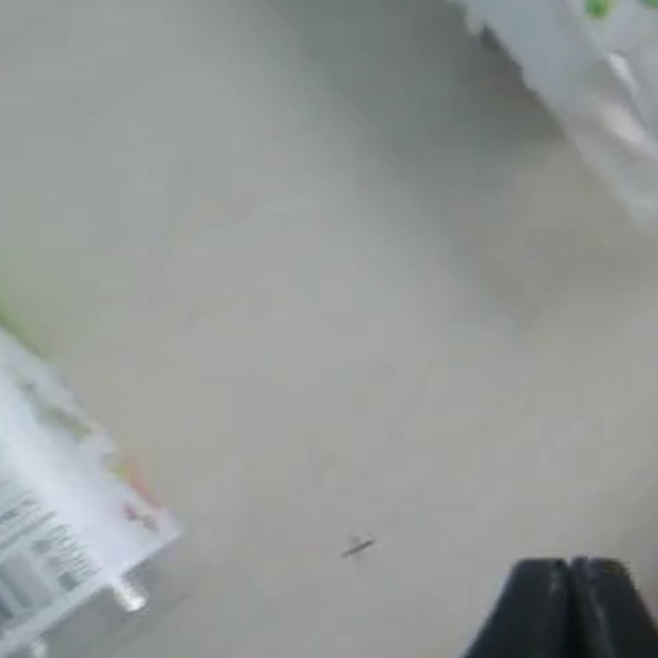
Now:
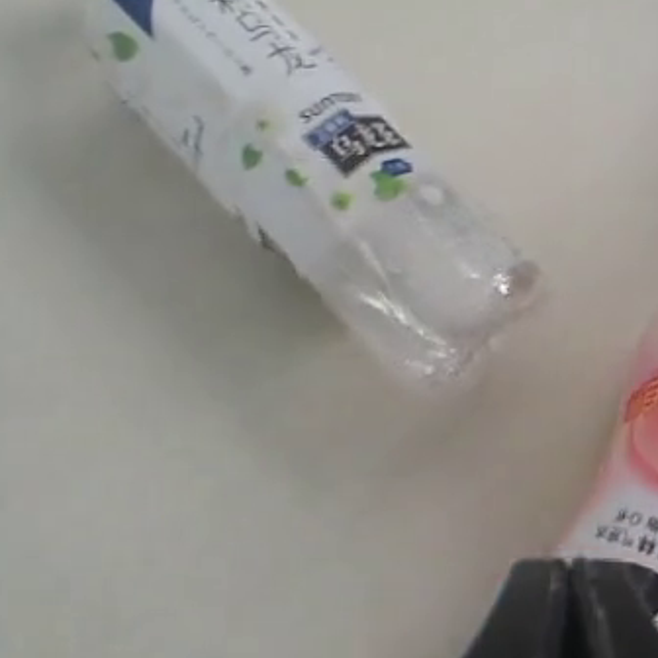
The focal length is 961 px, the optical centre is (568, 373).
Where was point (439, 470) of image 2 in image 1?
out of view
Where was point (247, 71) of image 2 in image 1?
out of view
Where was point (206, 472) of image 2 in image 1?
[411, 311]
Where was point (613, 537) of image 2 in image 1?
out of view
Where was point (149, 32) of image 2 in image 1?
out of view
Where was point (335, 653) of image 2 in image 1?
[545, 515]
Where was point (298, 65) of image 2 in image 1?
out of view
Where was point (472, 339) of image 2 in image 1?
out of view
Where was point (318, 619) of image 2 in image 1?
[528, 479]
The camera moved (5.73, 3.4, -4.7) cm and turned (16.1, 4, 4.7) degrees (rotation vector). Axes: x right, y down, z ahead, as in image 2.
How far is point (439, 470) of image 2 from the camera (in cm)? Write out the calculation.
Same point in image 1: out of view, so can't triangulate
Depth by eye: about 34.9 cm
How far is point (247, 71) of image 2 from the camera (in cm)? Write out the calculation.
Same point in image 1: out of view, so can't triangulate
Depth by eye: about 31.3 cm
